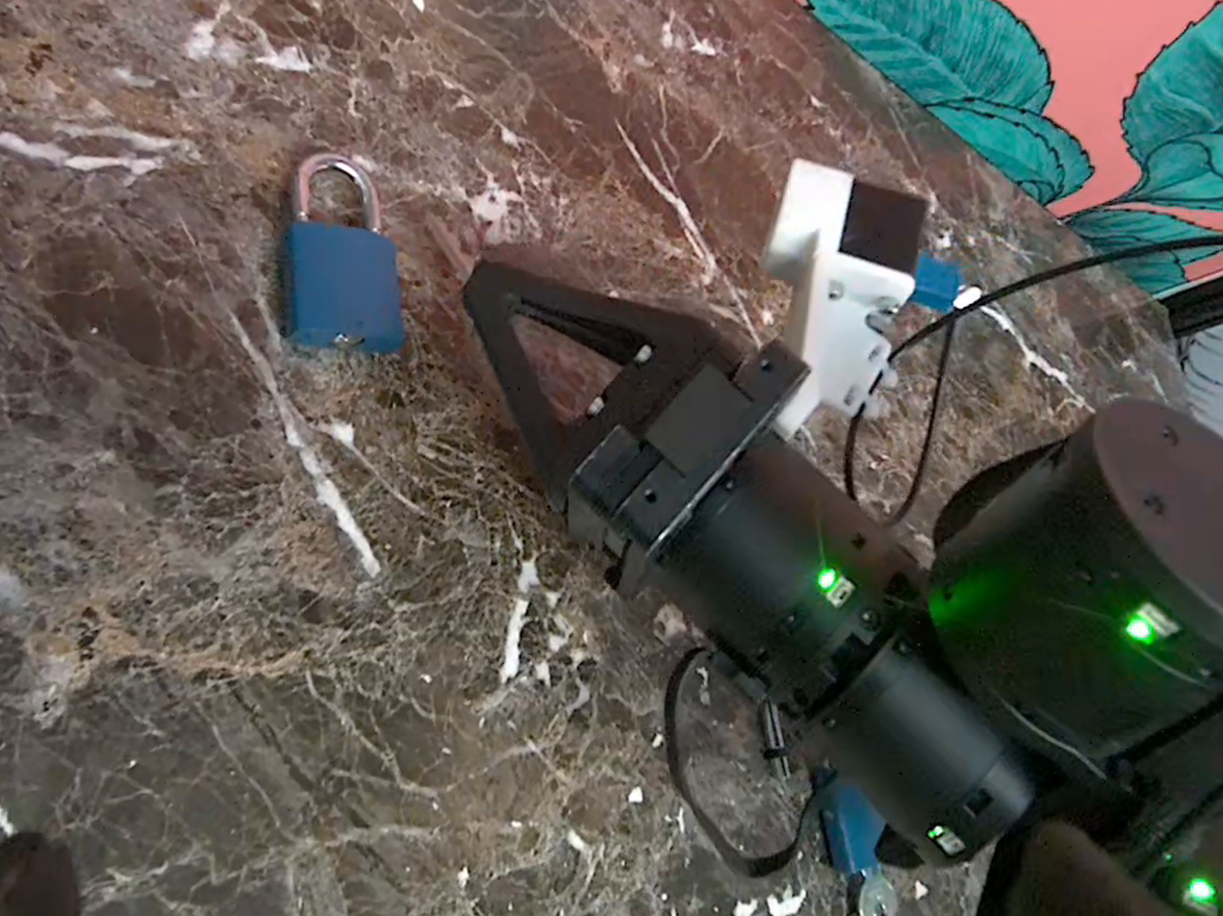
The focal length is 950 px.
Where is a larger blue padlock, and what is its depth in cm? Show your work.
Pixel: (338, 255)
Endpoints: (286, 255), (396, 253)
Size in pixels = sqrt((396 - 286)^2 + (255 - 253)^2) = 110 px
Physical size ≈ 3.5 cm
Distance = focal length * physical size / size in pixels = 950 * 3.5 / 110 = 30.2 cm
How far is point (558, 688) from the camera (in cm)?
31.4
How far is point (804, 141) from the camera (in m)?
0.537
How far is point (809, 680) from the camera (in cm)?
25.0
